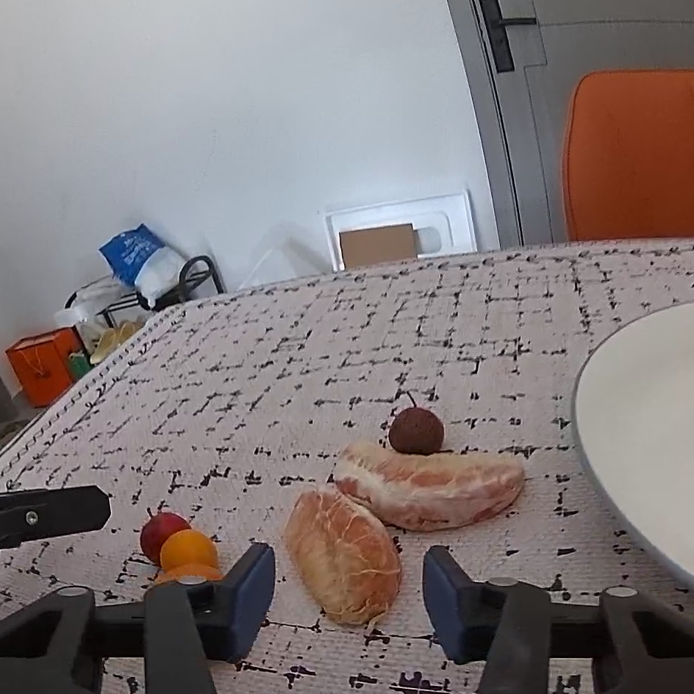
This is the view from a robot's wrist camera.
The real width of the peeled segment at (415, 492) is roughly 3.3 cm.
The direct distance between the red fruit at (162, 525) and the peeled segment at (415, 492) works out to 11.5 cm.
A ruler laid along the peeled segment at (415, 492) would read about 8.0 cm.
